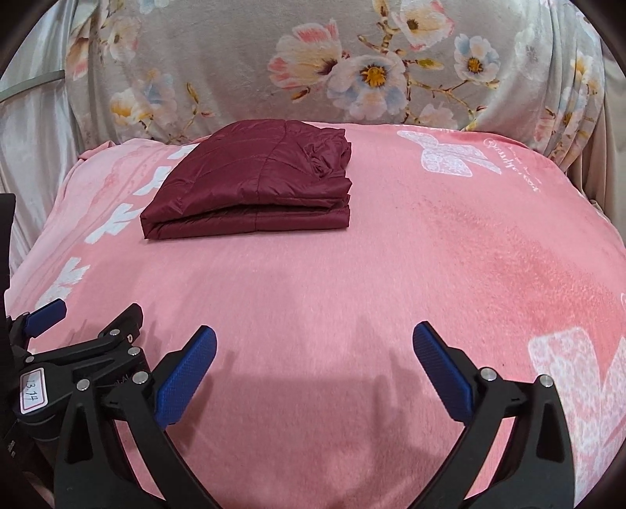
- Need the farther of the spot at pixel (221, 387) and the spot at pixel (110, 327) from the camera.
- The spot at pixel (221, 387).
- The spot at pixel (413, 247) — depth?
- About 22 cm.
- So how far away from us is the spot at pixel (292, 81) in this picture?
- About 47 cm.
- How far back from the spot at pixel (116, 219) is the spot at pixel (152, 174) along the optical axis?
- About 12 cm.
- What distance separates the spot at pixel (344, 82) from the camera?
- About 48 cm.
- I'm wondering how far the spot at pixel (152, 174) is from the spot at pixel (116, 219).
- About 17 cm.
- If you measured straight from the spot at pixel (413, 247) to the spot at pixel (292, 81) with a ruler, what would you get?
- About 51 cm.
